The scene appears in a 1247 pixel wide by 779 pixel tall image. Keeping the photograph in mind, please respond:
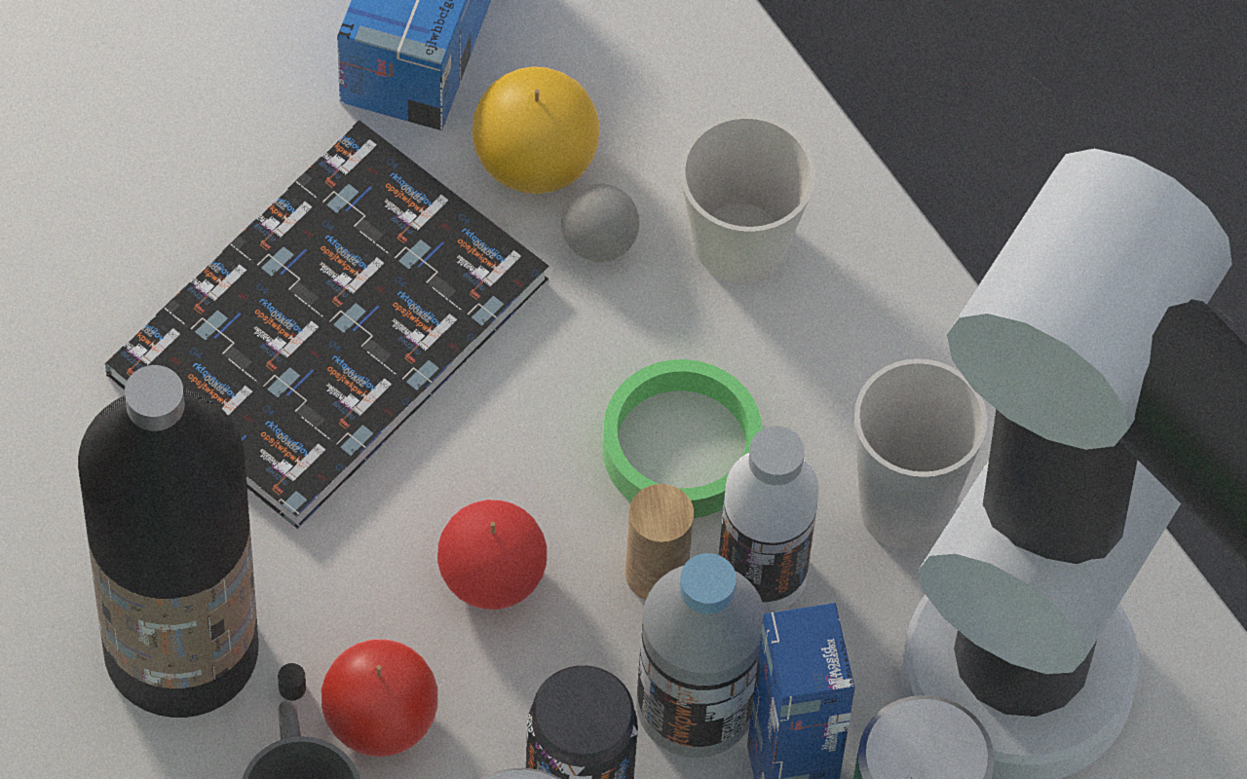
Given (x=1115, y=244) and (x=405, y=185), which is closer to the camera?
(x=1115, y=244)

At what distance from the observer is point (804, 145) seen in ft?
9.918

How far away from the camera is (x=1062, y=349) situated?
2.508 meters

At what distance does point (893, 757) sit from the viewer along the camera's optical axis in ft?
9.231

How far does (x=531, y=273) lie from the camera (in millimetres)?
3054

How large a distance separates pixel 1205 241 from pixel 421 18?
2.188ft

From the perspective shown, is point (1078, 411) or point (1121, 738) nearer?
point (1078, 411)

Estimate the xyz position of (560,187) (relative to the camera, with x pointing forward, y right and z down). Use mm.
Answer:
(3073, -37, -119)

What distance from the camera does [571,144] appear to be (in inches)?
120.03

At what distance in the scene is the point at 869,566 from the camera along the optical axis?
298.9cm

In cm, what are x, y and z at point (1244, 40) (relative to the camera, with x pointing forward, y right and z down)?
(394.2, 47.0, -26.4)

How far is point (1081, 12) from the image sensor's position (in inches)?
155.50

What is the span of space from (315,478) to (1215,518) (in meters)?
0.644

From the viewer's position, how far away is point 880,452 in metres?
2.988

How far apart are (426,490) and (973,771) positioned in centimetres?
38.8

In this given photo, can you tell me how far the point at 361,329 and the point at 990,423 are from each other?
0.370 meters

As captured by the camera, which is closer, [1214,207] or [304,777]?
[304,777]
